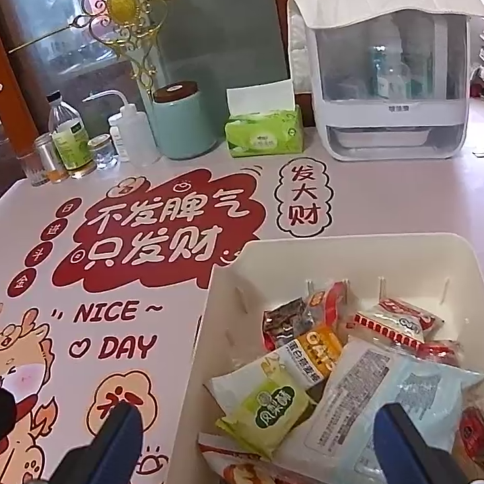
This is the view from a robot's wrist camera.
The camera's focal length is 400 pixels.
camera range to the white bin at (434, 272)	37.7cm
camera range to the teal canister at (184, 132)	68.9cm
camera range to the green packet at (280, 403)	28.4cm
width of the green packet at (280, 403)	3.9cm
the green packet at (280, 403) measured length	5.9cm
